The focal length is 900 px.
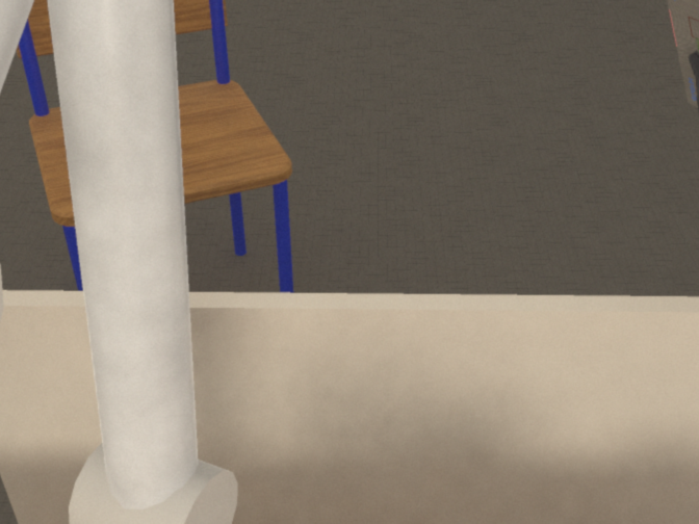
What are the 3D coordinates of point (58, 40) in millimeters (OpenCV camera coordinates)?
(-112, -85, 347)

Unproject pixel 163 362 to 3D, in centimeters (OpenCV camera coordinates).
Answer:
(-8.7, 4.7, 42.2)

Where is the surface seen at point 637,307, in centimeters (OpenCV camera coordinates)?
(23.4, 3.7, 73.3)

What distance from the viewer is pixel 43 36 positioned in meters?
1.75

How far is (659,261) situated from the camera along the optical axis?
7.176ft

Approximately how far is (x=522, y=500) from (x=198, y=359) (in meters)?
0.35

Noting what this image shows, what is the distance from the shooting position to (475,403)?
0.80m

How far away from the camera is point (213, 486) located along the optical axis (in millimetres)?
476

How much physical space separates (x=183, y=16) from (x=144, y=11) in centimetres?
157.1

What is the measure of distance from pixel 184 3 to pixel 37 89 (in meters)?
0.34

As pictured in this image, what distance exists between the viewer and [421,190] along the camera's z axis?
2448 millimetres

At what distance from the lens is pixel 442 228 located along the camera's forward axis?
7.566 feet

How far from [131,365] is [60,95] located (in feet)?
0.42

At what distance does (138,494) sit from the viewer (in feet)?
1.50

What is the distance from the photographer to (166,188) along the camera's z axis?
0.38 metres

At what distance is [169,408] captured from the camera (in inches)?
17.19
